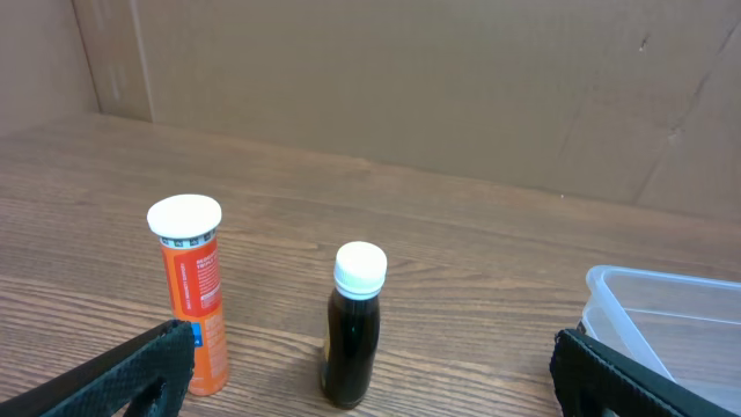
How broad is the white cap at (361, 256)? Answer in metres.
Close to 0.028 meters.

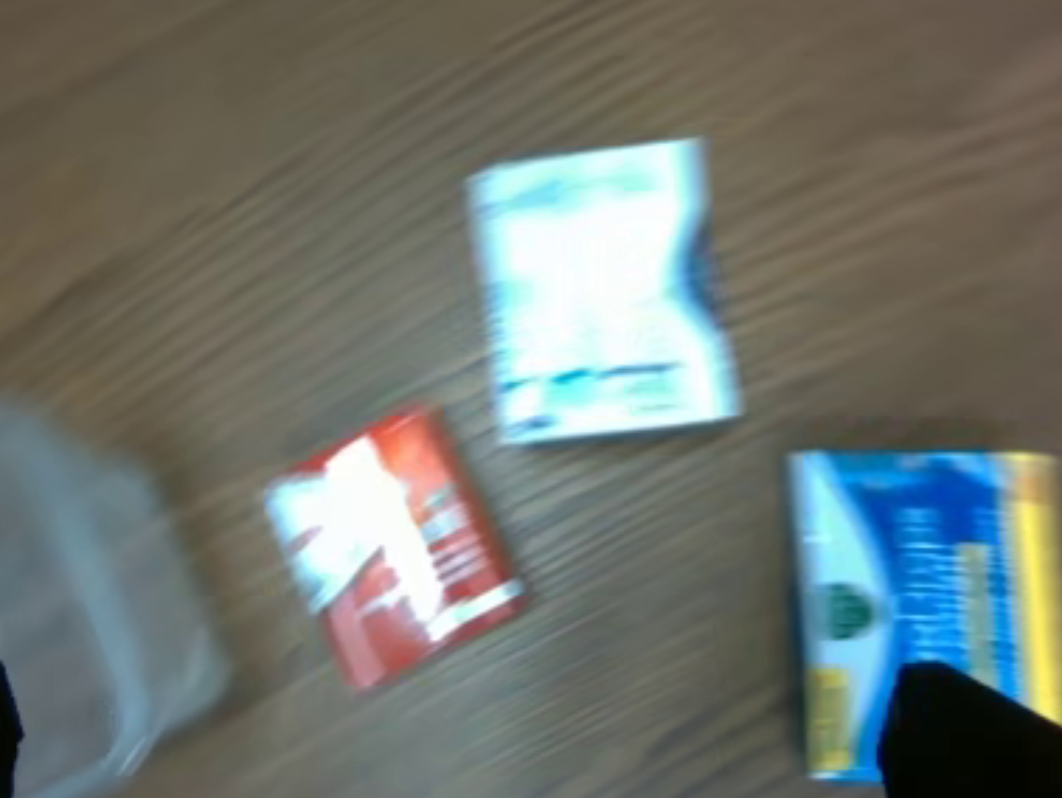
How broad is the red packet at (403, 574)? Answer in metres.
Close to 0.073 meters.

